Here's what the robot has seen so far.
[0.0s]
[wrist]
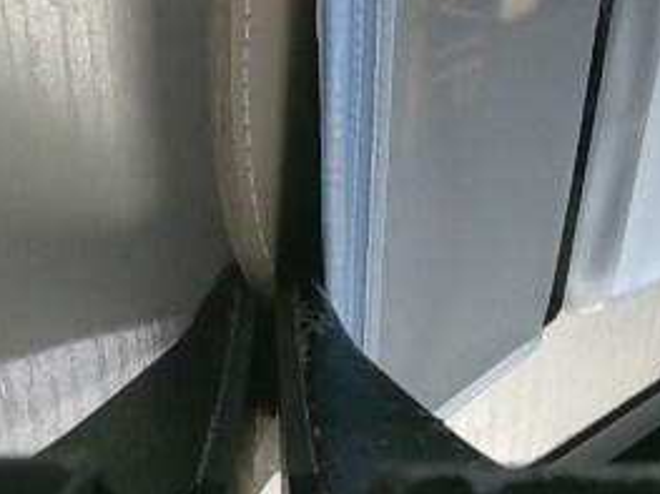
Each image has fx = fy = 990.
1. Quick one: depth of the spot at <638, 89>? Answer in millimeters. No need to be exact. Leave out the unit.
154
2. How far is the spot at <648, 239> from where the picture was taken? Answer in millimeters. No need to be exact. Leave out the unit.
177
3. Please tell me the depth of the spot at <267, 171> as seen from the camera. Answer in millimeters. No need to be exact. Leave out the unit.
116
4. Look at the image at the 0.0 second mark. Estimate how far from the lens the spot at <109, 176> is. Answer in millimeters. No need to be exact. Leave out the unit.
125
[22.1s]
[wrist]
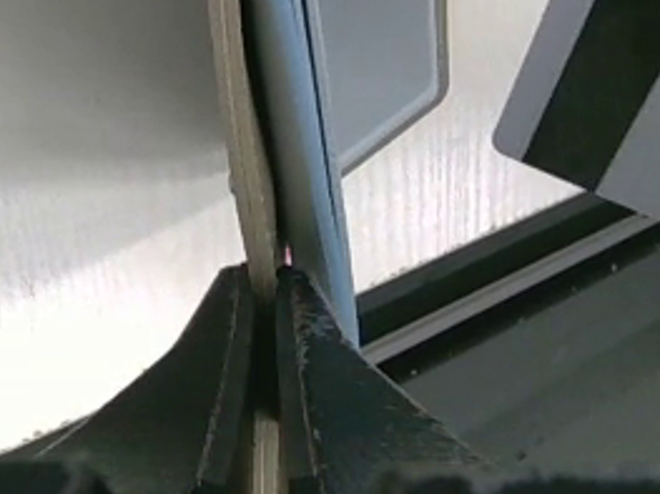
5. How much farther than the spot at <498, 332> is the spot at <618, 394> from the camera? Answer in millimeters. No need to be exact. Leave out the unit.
84
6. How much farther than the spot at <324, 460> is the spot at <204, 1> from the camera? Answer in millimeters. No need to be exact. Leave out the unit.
143
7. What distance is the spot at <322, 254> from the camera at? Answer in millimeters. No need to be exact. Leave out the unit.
142
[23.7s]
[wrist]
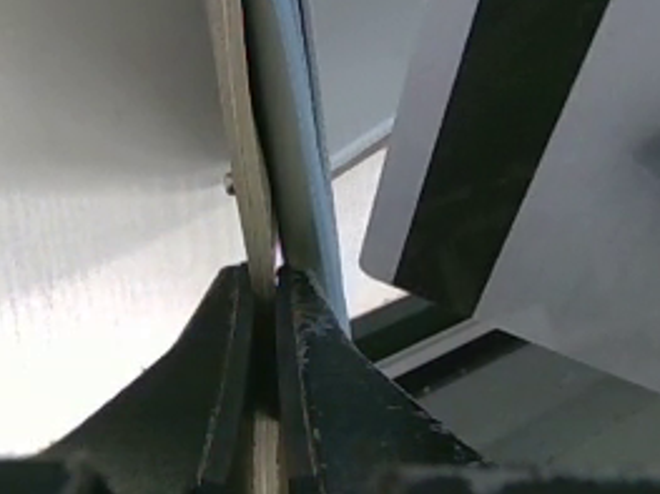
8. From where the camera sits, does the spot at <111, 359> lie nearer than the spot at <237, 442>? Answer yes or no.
no
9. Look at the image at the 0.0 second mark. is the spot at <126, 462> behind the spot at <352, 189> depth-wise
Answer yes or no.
no
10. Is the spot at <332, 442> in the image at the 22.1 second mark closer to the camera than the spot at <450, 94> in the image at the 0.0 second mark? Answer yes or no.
yes
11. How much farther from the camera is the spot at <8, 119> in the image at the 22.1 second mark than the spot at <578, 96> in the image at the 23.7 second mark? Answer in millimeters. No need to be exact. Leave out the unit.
87
